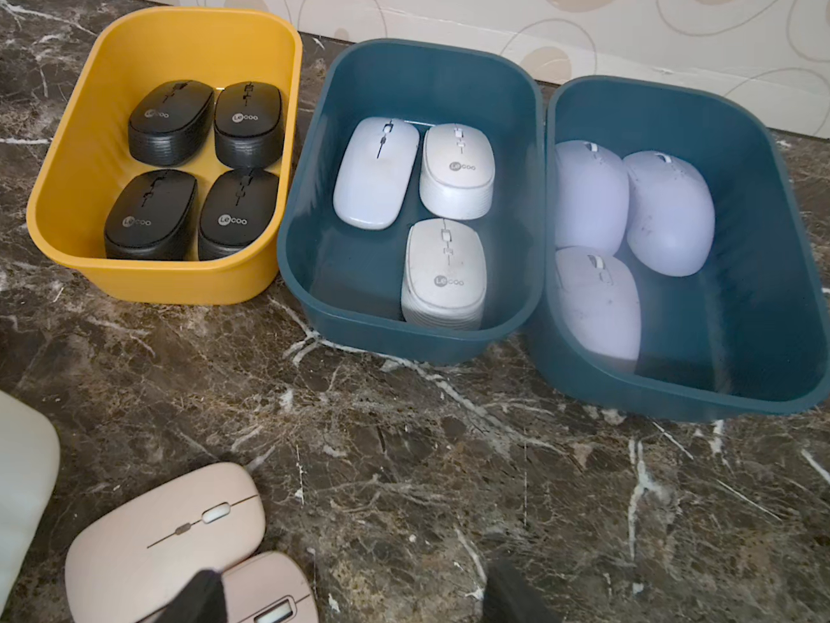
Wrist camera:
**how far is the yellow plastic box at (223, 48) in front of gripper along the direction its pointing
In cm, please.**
38.4 cm

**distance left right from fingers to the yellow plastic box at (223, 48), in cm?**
left: 11.9 cm

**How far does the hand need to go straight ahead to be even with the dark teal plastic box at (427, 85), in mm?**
354 mm

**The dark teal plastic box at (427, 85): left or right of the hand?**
right

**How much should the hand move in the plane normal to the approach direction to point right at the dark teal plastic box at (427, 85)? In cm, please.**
right: 5.8 cm / up: 10.8 cm

